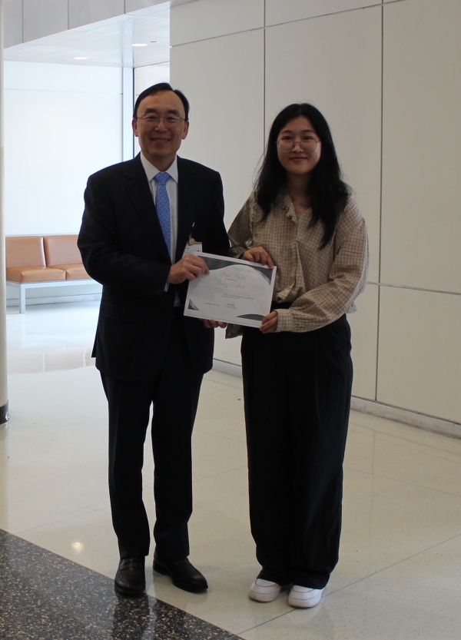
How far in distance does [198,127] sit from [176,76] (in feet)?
1.89

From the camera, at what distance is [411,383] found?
5.66 meters

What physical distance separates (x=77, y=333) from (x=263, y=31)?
13.7 feet

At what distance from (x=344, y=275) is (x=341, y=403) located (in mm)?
486

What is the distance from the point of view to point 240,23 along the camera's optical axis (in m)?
6.72

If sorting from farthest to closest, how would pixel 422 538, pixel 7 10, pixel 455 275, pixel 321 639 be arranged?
pixel 7 10 → pixel 455 275 → pixel 422 538 → pixel 321 639

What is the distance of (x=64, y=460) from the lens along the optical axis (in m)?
4.82

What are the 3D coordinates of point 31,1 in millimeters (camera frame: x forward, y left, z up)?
(9719, 2353, 3769)

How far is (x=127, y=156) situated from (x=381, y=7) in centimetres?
695

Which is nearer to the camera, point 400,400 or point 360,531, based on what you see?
point 360,531

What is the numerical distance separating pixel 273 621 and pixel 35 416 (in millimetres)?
3161

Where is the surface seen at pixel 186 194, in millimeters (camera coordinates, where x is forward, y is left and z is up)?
(3102, 167, 474)

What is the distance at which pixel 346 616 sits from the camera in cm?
306

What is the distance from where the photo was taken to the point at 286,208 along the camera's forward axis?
9.91ft

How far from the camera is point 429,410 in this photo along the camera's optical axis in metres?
5.57

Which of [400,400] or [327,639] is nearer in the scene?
[327,639]

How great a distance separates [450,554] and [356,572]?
50 centimetres

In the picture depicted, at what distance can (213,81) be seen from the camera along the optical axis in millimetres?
7043

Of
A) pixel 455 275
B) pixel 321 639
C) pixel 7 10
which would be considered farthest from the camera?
pixel 7 10

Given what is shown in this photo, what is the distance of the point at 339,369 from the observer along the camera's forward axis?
302 cm

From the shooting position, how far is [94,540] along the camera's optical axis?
12.2 feet

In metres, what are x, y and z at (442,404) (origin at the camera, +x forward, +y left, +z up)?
(5.48, -1.41, -0.56)

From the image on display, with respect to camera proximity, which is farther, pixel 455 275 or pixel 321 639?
pixel 455 275
